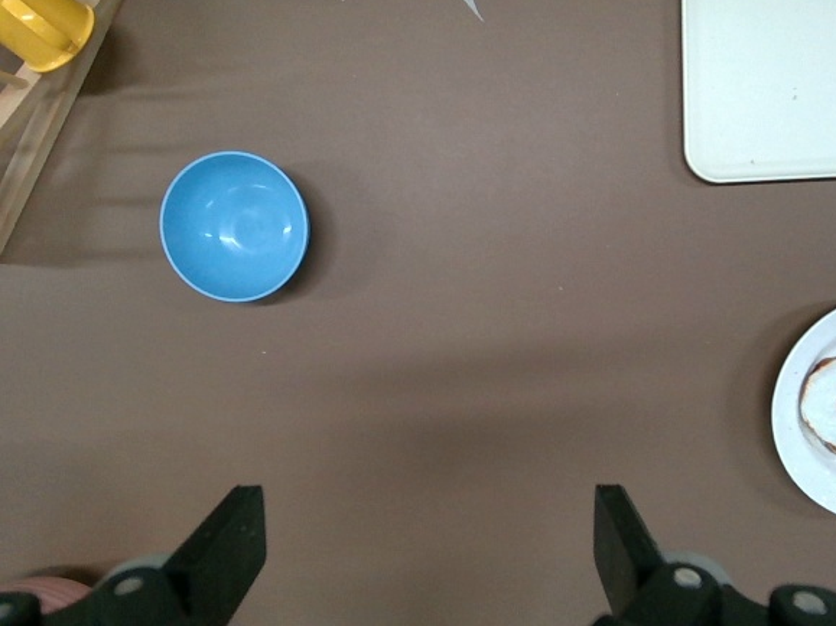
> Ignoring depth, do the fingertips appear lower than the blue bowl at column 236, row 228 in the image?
yep
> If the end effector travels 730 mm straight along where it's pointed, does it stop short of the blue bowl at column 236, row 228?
nope
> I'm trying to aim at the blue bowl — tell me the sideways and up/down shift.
214 mm left / 85 mm up
